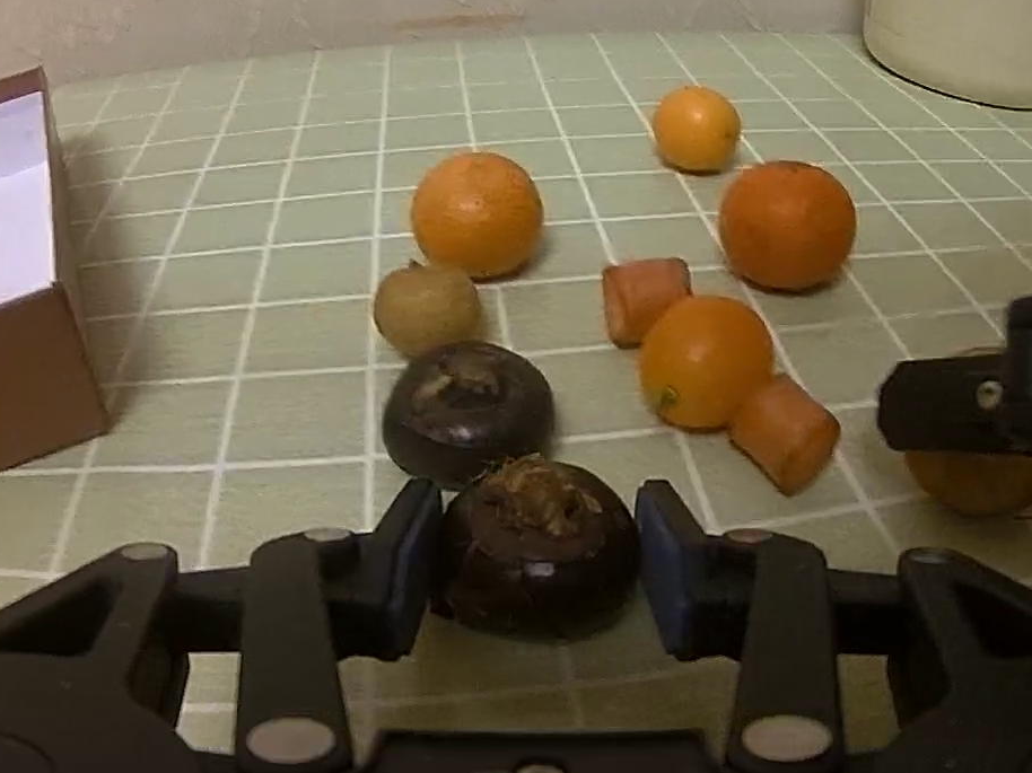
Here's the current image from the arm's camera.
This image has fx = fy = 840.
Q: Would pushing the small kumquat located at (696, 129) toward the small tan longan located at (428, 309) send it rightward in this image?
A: no
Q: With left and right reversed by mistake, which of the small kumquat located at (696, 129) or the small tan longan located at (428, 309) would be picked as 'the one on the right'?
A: the small tan longan
